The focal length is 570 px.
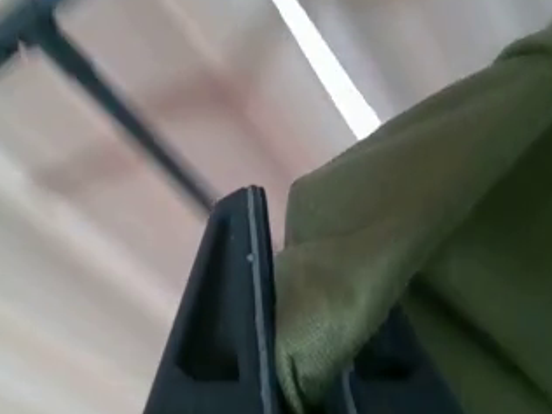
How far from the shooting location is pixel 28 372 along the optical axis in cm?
97.4

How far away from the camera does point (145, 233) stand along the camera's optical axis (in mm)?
800

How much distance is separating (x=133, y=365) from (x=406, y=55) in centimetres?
69.1

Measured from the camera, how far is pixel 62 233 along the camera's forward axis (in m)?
0.78

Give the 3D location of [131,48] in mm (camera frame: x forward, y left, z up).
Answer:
(620, 160, 175)

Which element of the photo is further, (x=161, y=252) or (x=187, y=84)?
(x=161, y=252)

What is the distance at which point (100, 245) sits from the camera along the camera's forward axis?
0.80 m

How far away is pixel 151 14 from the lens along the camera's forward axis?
60.6 cm

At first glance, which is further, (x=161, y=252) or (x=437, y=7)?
(x=161, y=252)

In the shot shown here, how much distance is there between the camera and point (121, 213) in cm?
76.8

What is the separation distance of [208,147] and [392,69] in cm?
23.9

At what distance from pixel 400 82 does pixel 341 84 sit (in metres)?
0.07

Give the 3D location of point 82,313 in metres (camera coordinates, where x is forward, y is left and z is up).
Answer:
(0.894, 0.316, -0.173)

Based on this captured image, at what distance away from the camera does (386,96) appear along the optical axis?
0.71 meters

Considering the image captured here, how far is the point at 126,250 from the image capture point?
0.81 m

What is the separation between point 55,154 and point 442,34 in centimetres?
48.4

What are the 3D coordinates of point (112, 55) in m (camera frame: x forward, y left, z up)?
(0.617, 0.181, 0.167)

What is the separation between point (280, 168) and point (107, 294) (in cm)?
35.1

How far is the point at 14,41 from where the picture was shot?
1.096 ft

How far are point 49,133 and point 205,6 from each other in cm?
24.2
